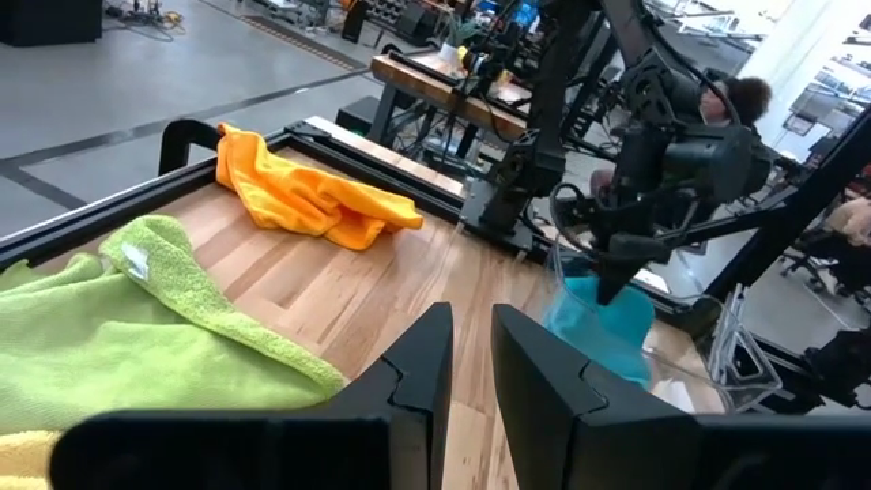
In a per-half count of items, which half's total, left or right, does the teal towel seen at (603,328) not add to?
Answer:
left
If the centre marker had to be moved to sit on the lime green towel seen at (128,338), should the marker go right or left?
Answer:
left
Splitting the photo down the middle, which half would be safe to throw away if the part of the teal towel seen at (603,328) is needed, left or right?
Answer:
left
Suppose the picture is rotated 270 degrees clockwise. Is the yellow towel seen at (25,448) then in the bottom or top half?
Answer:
bottom
